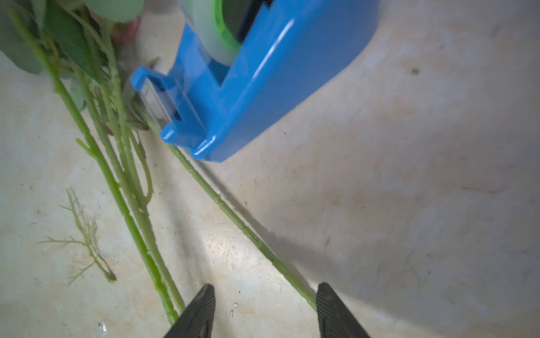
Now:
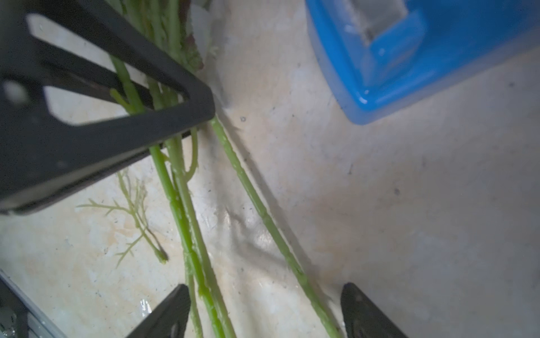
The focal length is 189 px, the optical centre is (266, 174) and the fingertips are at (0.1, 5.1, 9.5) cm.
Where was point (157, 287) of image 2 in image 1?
[109, 306]
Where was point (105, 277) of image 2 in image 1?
[69, 306]
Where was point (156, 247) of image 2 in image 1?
[106, 271]
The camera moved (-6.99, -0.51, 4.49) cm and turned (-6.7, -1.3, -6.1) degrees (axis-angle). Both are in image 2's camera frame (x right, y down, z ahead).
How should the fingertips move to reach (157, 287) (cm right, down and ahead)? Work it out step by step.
Same point in image 1: (109, 306)
Lens distortion: small
Corrected for the turn = (109, 306) rotated by (6.7, 1.3, 6.1) degrees = (115, 258)
Shift in x = 115 - 157 = -42 px
Pixels from centre = 115 - 266 = -151 px
Depth = (focal length * move right - pixels from centre * move ahead) / shift = (189 * (-6.99) - (-151) * 4.49) / (-42) = (-1321.11 - (-677.99)) / (-42) = -643.12 / (-42) = 15.3 cm
Right of the camera ≈ -8.9 cm
Down from the camera ≈ 8.5 cm
From the fingertips = (right, down, depth) - fingertips = (-8.9, 8.5, 15.3) - (0.1, 5.1, 9.5) = (-9.0, 3.4, 5.8) cm
If I closed now, would that point be between the fingertips? no
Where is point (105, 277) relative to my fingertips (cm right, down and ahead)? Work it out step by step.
Same point in image 1: (69, 306)
Lens distortion: small
Corrected for the turn = (69, 306) rotated by (6.7, 1.3, 6.1) degrees = (79, 254)
Shift in x = 79 - 105 = -26 px
Pixels from centre = 79 - 266 = -187 px
Depth = (focal length * move right - pixels from centre * move ahead) / shift = (189 * (-6.99) - (-187) * 4.49) / (-26) = (-1321.11 - (-839.63)) / (-26) = -481.48 / (-26) = 18.5 cm
Right of the camera ≈ -15.8 cm
Down from the camera ≈ 9.4 cm
From the fingertips = (right, down, depth) - fingertips = (-15.8, 9.4, 18.5) - (0.1, 5.1, 9.5) = (-15.9, 4.3, 9.0) cm
If I closed now, would that point be between the fingertips? no
